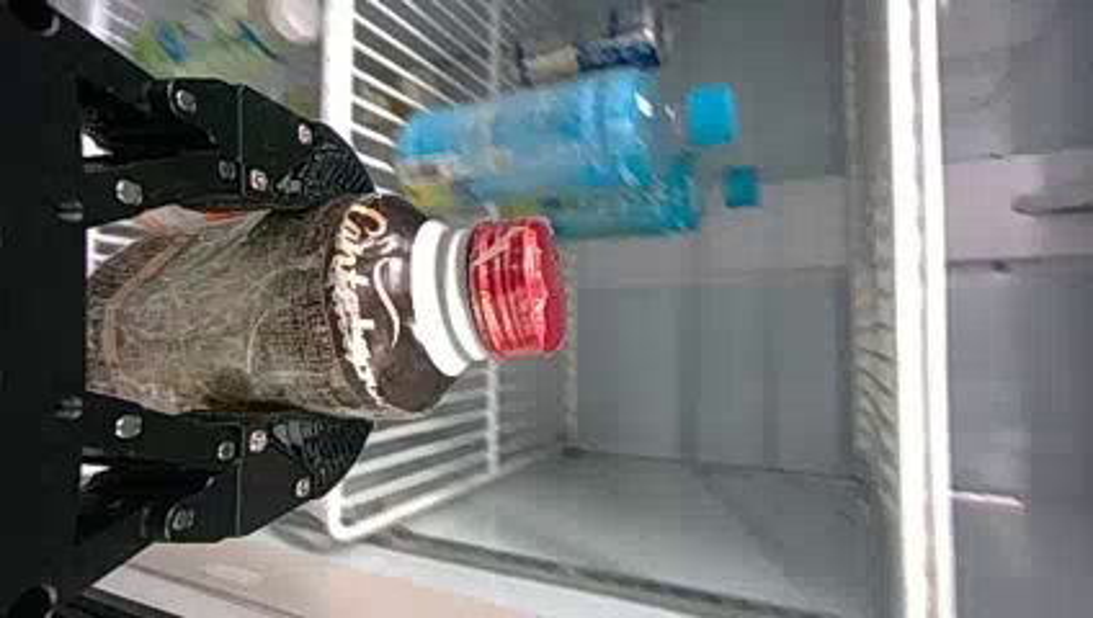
How wide is the red cap at pixel (516, 289) where the fingers would close on it? (in cm) Round it. Say it as you would aloud.
Answer:
Two centimetres
How long does the red cap at pixel (516, 289) measure from end to end? (in cm) Round it. Say it as you would aloud.
Answer:
Four centimetres
Give the depth of the red cap at pixel (516, 289) relative to the camera. (in cm) Round it. Say it as you would aloud.
Answer:
Fourteen centimetres
